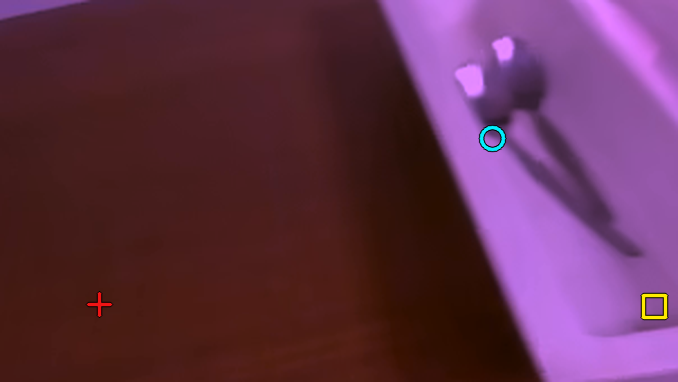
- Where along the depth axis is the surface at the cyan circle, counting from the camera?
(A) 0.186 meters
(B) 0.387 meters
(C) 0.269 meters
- B
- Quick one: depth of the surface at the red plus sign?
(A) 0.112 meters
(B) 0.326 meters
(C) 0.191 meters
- B
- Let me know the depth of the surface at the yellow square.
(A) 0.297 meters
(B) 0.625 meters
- A
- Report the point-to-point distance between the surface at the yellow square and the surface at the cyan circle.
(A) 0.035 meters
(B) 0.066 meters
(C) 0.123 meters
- C
